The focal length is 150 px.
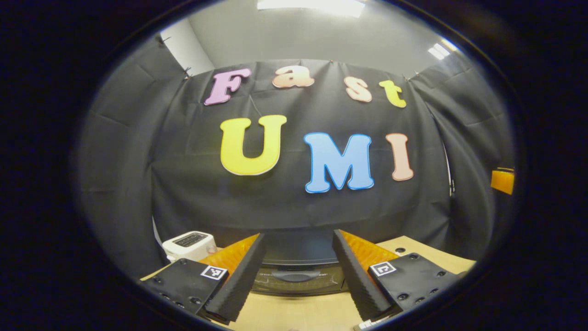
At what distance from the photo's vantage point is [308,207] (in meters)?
0.65

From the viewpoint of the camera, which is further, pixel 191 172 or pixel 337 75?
pixel 337 75

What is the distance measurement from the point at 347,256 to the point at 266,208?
1.933ft

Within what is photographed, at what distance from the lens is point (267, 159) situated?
0.66 m

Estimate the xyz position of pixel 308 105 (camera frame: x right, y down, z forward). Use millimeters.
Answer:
(76, -390, 734)

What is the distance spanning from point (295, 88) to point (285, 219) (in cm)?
82.0

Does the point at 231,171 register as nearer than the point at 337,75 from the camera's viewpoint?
Yes

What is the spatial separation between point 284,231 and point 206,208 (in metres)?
0.41

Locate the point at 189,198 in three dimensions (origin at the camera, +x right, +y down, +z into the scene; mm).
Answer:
(-554, 176, 614)

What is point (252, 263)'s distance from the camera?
0.303 feet

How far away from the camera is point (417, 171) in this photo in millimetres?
681

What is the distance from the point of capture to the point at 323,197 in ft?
2.15

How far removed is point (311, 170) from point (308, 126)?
25.1 centimetres

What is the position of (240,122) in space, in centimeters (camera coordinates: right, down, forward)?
(-28.8, -28.1, 70.3)

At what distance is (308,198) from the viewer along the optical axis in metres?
0.65

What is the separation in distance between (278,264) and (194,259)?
30.1 centimetres

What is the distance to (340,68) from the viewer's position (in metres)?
0.78

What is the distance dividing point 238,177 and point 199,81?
0.98m

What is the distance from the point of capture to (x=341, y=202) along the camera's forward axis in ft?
2.13

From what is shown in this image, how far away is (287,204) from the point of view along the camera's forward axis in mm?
645
